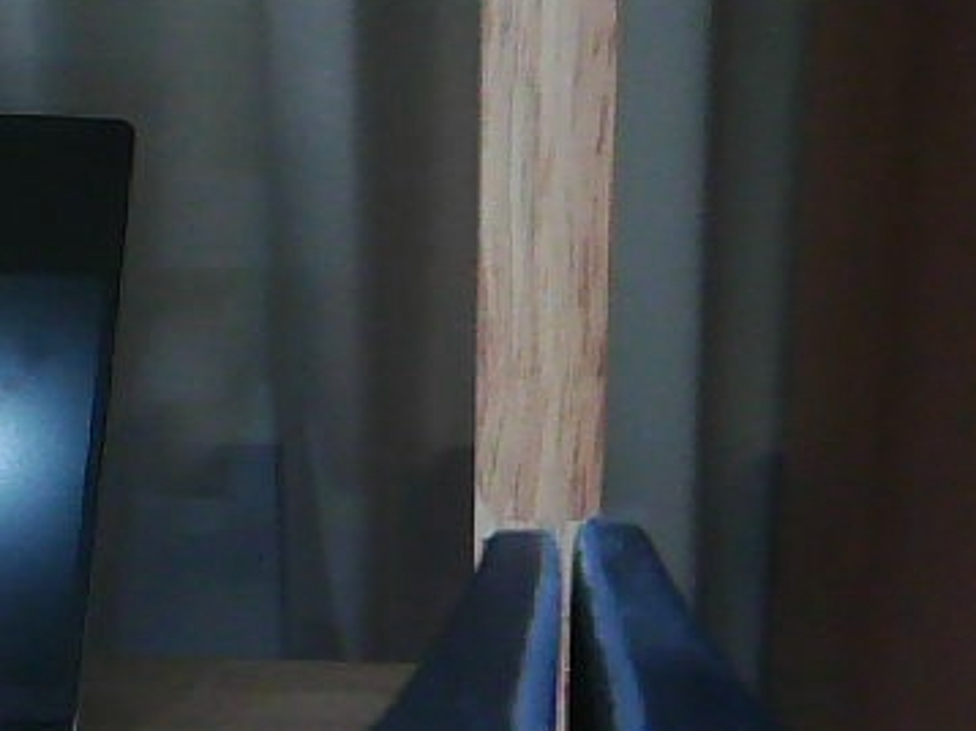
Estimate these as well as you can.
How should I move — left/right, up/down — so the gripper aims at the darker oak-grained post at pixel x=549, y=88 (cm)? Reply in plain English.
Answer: Jog 0.1 centimeters to the left and 3.2 centimeters up.
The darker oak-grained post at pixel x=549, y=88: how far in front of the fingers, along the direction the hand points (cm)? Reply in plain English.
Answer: It's 7.8 centimeters.
